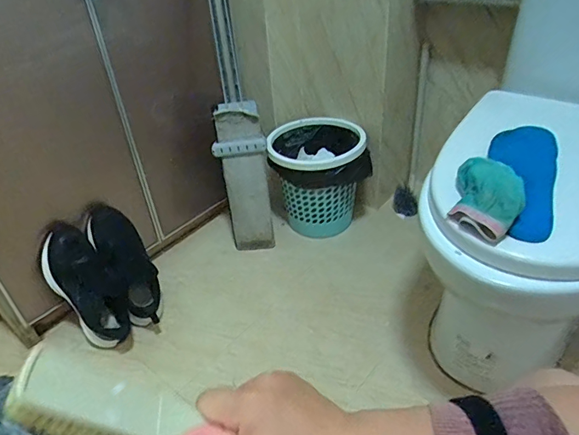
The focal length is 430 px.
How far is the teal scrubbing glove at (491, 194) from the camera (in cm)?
62.4
